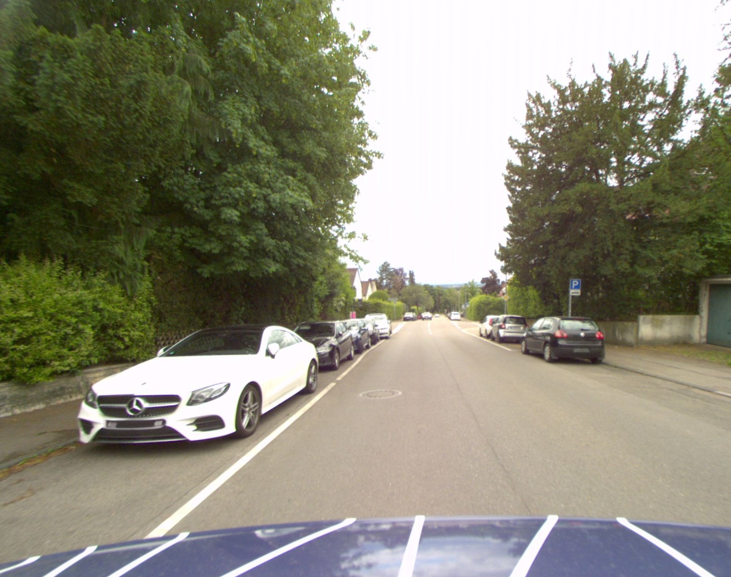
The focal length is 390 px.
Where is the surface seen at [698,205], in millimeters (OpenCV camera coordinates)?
(11889, -3004, 12739)

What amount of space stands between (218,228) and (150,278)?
1.93 meters

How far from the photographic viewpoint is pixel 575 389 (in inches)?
306

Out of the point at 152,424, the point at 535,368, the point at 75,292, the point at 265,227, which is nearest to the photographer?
the point at 152,424

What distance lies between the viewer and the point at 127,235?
28.3 ft

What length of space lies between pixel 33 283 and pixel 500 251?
20.3 meters

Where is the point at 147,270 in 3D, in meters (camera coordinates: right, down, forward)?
(-4.66, -0.33, 9.44)

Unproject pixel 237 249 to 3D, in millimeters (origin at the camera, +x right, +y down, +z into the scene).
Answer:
(-2932, -881, 9980)

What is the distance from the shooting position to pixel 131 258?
9.40m

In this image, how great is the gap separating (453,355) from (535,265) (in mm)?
7839

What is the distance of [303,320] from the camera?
818 inches

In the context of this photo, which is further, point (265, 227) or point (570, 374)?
point (265, 227)

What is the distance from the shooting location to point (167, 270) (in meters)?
10.0

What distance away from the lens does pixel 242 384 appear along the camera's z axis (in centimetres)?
530

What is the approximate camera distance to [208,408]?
15.7ft

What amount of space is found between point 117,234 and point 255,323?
6.46 meters

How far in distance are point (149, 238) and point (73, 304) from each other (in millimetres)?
1927

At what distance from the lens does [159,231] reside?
405 inches

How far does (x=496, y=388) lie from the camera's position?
323 inches

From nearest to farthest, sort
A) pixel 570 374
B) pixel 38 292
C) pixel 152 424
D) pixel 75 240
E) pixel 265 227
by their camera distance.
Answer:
1. pixel 152 424
2. pixel 38 292
3. pixel 75 240
4. pixel 570 374
5. pixel 265 227

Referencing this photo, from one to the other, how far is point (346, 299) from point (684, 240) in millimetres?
21297

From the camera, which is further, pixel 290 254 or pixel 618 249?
pixel 618 249

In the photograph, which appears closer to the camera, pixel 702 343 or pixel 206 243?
pixel 206 243
